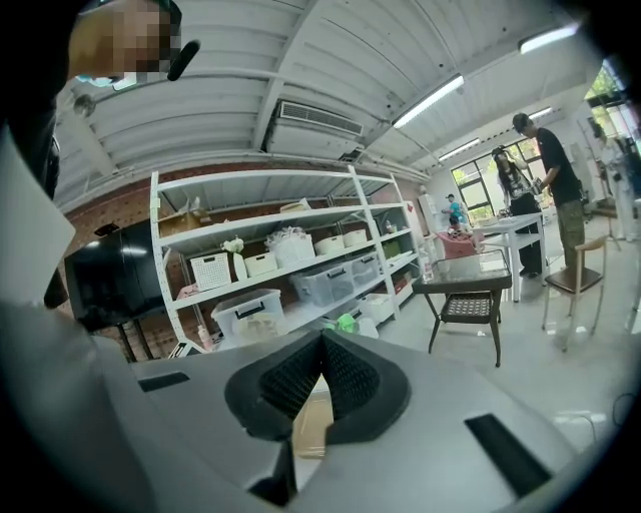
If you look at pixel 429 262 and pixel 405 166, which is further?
pixel 405 166

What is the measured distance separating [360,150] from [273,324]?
9.224 ft

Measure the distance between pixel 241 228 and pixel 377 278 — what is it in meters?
1.404

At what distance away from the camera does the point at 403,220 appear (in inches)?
91.33

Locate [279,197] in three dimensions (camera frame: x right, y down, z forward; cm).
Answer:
(-51.6, -71.2, 173.3)

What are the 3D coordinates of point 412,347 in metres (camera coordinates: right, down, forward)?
(0.800, 0.810, 1.111)

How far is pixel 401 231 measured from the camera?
6.626ft

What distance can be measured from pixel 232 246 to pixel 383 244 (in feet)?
6.333

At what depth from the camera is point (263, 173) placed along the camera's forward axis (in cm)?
114.1

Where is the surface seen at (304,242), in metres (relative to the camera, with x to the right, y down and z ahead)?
(-0.148, -0.114, 1.269)

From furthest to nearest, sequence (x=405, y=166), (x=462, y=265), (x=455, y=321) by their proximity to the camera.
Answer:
(x=405, y=166), (x=462, y=265), (x=455, y=321)

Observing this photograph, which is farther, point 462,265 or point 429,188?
point 429,188

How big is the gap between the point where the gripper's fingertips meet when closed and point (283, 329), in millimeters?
935

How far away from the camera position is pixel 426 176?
3.939 m

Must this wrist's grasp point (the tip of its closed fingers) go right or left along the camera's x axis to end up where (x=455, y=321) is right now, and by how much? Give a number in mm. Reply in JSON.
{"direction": "right", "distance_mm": 943}

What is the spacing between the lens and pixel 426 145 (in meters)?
2.817

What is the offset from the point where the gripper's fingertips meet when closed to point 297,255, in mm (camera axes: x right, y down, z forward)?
(-186, -56, 1072)

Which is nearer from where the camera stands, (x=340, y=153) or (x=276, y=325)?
(x=276, y=325)

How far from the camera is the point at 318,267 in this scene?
72.74 inches

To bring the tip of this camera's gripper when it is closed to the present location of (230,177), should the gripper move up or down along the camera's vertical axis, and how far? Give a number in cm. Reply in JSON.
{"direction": "up", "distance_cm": 66.5}

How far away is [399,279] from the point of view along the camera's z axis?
7.037ft

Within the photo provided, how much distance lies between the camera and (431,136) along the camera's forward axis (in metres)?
2.444

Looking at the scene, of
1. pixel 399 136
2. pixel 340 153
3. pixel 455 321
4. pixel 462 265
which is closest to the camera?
pixel 455 321

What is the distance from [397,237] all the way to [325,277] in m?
1.784

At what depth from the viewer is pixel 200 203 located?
117.1cm

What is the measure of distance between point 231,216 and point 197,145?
117.2cm

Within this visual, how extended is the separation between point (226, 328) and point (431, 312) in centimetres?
200.3
